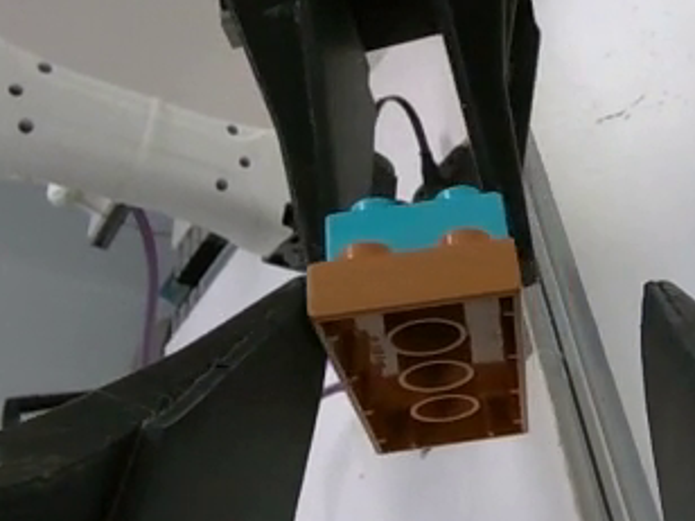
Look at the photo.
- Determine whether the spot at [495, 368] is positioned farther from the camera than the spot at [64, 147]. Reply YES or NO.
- NO
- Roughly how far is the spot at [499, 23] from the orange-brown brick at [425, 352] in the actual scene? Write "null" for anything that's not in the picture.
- 67 mm
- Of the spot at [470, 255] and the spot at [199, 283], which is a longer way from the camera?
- the spot at [199, 283]
